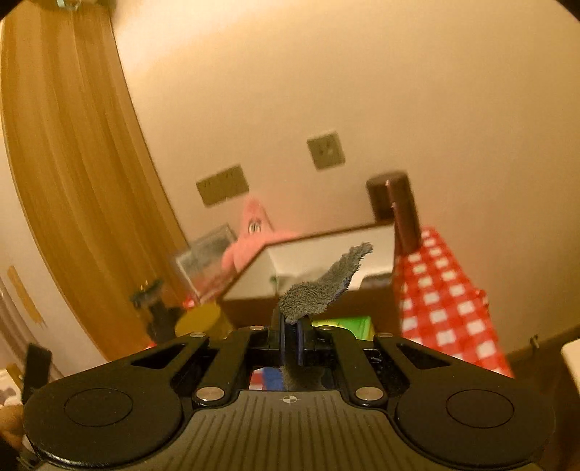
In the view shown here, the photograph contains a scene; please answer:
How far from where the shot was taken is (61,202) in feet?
1.60

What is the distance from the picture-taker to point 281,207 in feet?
2.64

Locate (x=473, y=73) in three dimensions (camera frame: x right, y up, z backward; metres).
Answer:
(0.501, 0.481, -0.492)

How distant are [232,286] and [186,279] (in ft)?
0.82

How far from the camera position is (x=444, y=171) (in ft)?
2.10

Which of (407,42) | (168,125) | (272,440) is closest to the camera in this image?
(272,440)

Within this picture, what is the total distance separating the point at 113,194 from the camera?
25.71 inches

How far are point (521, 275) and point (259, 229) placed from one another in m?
0.91

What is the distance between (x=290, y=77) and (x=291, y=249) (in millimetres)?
473

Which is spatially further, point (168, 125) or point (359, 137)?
point (168, 125)

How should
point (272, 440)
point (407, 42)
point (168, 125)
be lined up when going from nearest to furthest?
point (272, 440), point (407, 42), point (168, 125)

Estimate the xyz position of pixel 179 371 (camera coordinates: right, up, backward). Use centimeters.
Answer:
(-3.3, -3.7, -7.1)

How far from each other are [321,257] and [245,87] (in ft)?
1.71

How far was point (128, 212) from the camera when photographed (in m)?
0.70

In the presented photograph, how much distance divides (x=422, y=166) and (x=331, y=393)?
73.8 centimetres

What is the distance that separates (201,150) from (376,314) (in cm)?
69.8

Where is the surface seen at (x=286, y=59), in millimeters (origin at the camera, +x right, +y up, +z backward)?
(-8, 520, -609)

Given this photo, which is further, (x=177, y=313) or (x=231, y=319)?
(x=177, y=313)

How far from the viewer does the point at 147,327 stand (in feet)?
1.94

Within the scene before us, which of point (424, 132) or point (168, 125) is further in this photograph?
point (168, 125)

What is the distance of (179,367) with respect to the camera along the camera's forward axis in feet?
0.24

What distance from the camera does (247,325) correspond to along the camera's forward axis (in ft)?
1.71

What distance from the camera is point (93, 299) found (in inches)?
21.18
